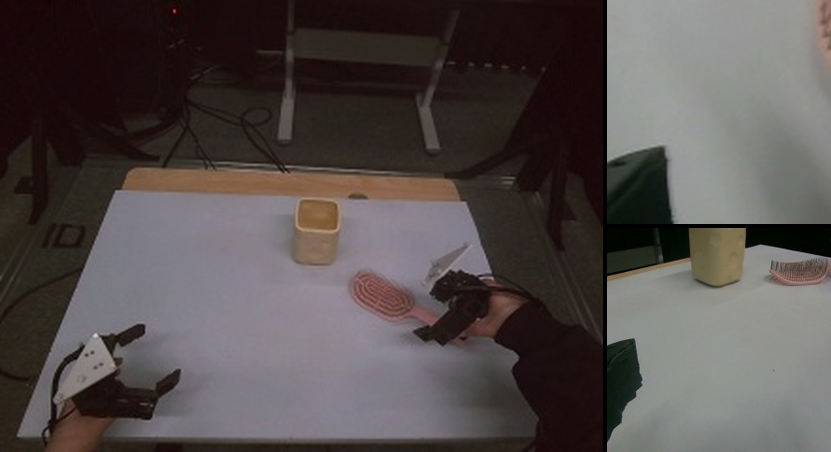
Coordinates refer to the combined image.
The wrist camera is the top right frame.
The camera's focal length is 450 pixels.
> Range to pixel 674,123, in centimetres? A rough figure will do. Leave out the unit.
16
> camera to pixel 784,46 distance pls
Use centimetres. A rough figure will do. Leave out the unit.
16
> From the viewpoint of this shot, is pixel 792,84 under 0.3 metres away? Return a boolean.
True
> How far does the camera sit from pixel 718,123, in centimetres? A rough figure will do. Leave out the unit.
16
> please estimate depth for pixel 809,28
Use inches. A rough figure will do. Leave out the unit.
6
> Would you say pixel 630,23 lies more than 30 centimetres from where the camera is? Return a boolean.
False
